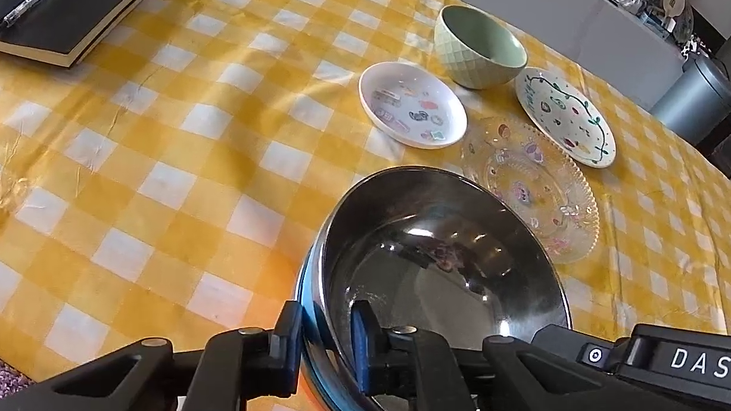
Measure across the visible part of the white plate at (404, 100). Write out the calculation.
Actual size: about 10.1 cm
Edges: (362, 73), (460, 137)
Size in pixels = sqrt((460 - 362)^2 + (137 - 73)^2) = 117 px
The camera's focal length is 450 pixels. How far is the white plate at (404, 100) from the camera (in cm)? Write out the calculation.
Distance = focal length * actual size / size in pixels = 450 * 10.1 / 117 = 38.8 cm
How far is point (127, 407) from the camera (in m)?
0.065
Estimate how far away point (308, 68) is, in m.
0.378
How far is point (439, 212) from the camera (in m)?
0.209
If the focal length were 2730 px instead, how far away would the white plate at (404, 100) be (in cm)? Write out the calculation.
Distance = focal length * actual size / size in pixels = 2730 * 10.1 / 117 = 235.7 cm
